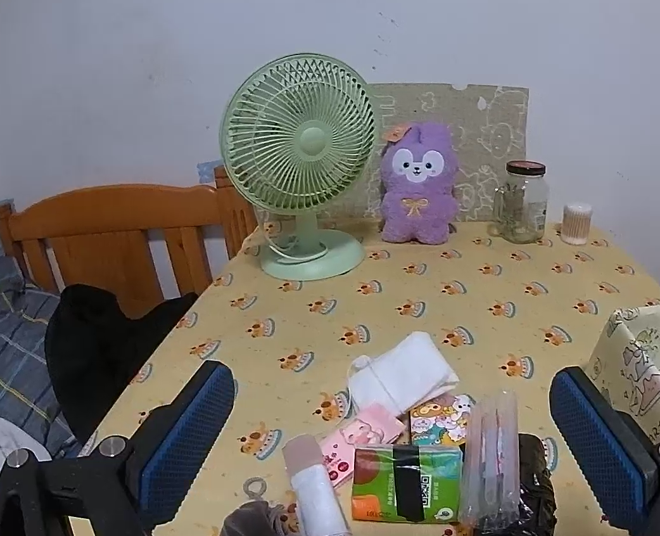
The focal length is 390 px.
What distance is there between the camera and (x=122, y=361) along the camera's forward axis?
0.770 m

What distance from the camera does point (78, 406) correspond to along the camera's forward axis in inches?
24.61

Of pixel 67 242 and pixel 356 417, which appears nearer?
pixel 356 417

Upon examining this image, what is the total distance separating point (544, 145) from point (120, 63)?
0.951 meters

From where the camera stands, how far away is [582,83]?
23.29 inches

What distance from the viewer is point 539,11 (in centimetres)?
55.0

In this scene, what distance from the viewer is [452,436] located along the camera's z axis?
271mm

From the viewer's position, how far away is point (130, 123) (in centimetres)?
77.5

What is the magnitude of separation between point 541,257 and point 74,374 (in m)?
0.908

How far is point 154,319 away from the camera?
930mm

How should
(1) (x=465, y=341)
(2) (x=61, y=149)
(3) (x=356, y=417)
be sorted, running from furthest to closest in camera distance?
(2) (x=61, y=149) → (1) (x=465, y=341) → (3) (x=356, y=417)

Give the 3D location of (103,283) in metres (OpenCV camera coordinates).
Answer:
(-0.624, 0.046, 0.939)

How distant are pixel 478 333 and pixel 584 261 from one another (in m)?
0.294

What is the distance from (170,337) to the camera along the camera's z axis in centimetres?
47.2

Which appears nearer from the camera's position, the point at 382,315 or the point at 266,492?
the point at 266,492

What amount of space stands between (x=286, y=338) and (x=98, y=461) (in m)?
0.392

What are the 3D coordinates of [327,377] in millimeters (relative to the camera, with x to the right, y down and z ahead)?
(-5, 111, 387)

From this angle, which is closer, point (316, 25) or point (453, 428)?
point (453, 428)

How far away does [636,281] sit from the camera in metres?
0.462

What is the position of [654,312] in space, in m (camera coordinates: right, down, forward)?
(0.271, 0.041, 0.244)

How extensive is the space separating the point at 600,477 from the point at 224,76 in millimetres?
824

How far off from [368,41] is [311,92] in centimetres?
28.9

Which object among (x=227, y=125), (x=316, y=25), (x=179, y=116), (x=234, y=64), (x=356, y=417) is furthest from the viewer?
(x=179, y=116)
